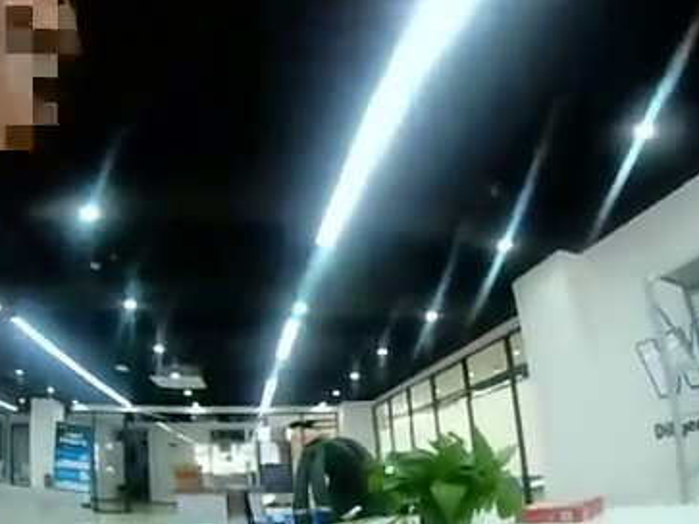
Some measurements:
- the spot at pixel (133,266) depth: 3.34 m
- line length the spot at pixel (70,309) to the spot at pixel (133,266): 1.28 m
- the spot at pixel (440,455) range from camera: 0.82 m
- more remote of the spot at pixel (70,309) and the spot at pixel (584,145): the spot at pixel (70,309)
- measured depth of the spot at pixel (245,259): 3.42 m
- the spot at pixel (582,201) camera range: 2.78 m
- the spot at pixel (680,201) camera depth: 2.15 m
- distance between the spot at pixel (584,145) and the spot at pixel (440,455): 2.36 m
